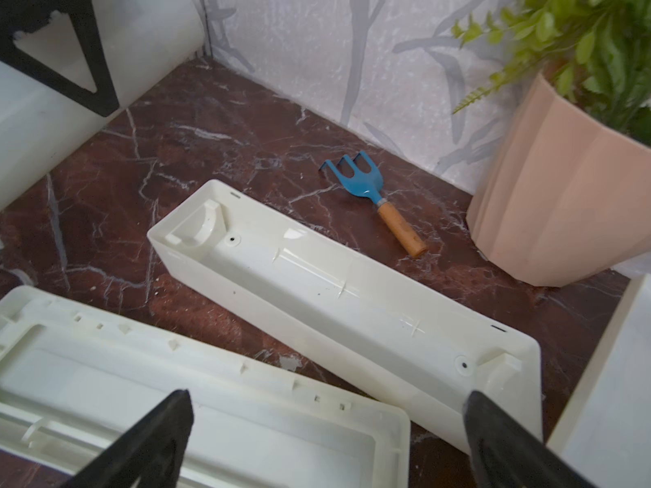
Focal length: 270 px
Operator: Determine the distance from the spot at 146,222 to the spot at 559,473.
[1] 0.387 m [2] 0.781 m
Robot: 1
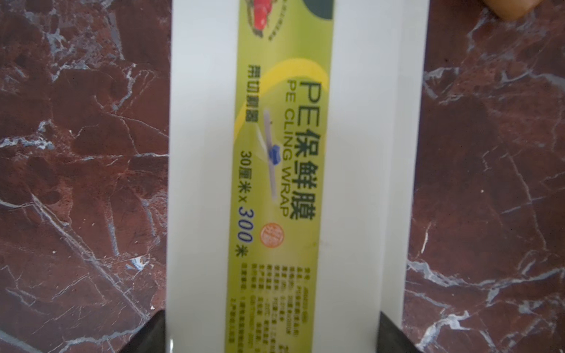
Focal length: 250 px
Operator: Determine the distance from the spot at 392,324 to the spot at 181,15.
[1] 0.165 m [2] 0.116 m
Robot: 2
